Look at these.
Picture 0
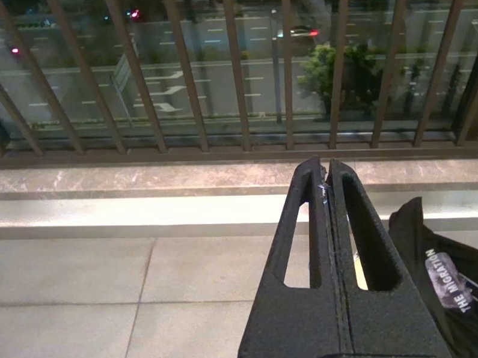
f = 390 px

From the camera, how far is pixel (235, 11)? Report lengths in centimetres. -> 90 cm
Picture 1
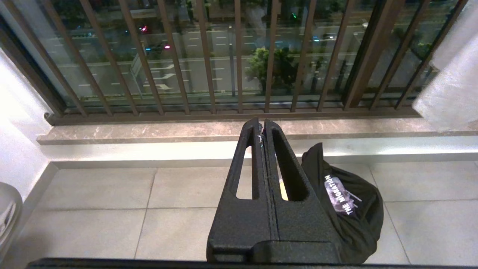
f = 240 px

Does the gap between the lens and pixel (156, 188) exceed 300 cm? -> no
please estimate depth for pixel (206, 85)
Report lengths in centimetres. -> 108 cm
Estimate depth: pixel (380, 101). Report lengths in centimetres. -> 116 cm
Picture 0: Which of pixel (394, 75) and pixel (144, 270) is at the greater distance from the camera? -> pixel (144, 270)
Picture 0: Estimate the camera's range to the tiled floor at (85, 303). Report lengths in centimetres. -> 128 cm
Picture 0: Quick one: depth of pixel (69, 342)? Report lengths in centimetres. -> 120 cm
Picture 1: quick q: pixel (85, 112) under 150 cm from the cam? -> yes
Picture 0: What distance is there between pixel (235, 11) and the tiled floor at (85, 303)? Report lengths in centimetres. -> 98 cm
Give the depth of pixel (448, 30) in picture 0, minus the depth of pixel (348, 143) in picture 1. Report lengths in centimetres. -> -38 cm
